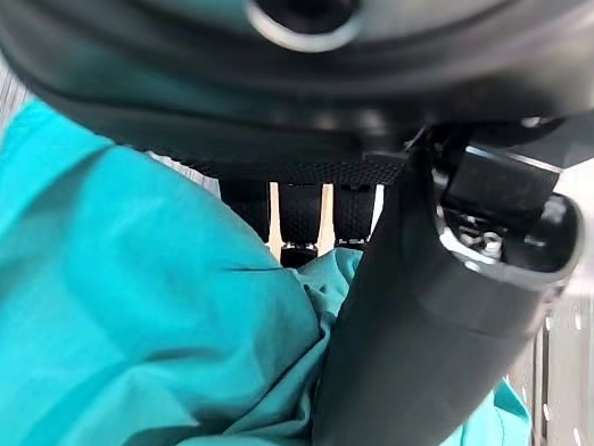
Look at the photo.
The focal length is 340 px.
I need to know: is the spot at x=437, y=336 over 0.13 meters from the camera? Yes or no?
no
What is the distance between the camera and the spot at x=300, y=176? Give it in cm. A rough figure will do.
approx. 9 centimeters
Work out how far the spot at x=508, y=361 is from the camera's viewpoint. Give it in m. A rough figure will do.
approx. 0.06 meters
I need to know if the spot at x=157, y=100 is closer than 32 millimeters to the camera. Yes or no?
no
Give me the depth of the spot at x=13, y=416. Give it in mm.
approx. 90 millimeters
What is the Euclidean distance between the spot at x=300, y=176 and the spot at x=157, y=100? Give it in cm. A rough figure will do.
approx. 4 centimeters
